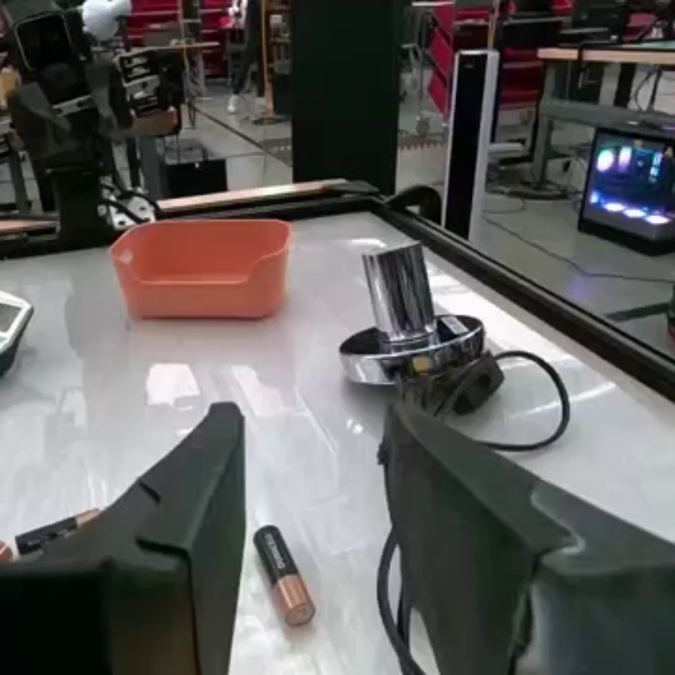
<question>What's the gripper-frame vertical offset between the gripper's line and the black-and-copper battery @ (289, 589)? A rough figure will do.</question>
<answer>6 in down</answer>
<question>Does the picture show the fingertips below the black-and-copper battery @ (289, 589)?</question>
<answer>no</answer>
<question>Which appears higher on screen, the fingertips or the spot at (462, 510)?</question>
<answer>the fingertips</answer>
